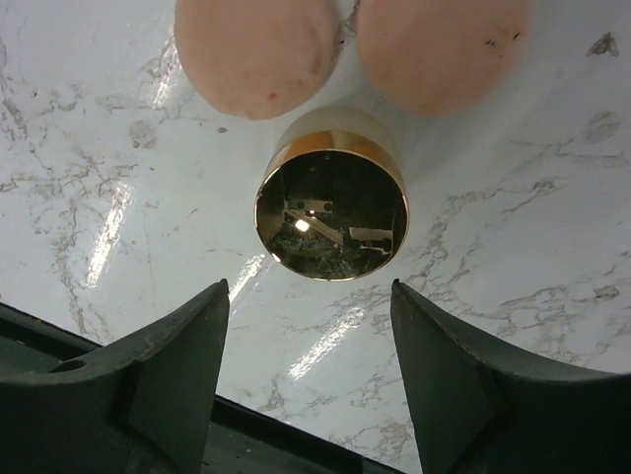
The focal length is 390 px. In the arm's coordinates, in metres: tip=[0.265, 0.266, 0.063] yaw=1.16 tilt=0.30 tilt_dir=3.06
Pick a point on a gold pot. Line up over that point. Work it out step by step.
Gold pot: at (331, 212)
Spot straight below the gripper: (310, 282)
Error right in the picture ≈ 0.008 m
Error up in the picture ≈ 0.032 m
Picture right, in the arm's axes = (cos(yaw), sin(yaw)) = (cos(1.16), sin(1.16)) = (0.399, 0.917)
Picture up, in the arm's axes = (-sin(yaw), cos(yaw)) = (-0.917, 0.399)
Move = error right × picture right + error up × picture up = 0.008 × (0.399, 0.917) + 0.032 × (-0.917, 0.399) = (-0.026, 0.020) m
Goal = tip + move = (0.265, 0.266) + (-0.026, 0.020) = (0.239, 0.286) m
Length of the move = √((-0.026)² + 0.020²) = 0.033 m
Lined up already (within 0.02 m)? 0.033 ≥ 0.02, so no
